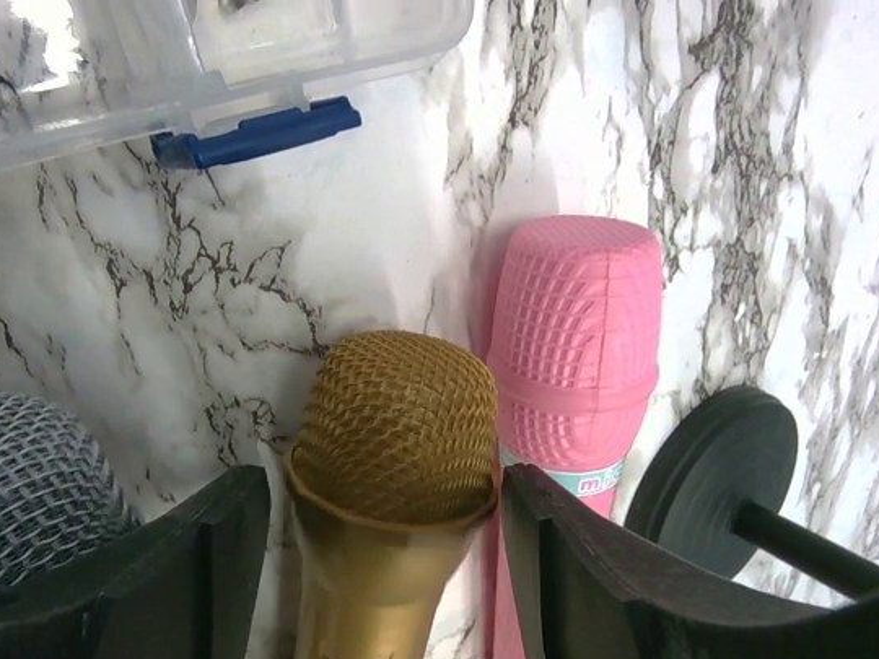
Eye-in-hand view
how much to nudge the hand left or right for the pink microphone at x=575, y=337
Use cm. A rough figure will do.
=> right by 4 cm
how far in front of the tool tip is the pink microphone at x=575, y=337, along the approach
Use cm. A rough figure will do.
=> roughly 2 cm
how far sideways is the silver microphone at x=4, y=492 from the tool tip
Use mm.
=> left by 52 mm
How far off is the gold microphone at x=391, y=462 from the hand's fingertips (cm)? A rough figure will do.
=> roughly 2 cm
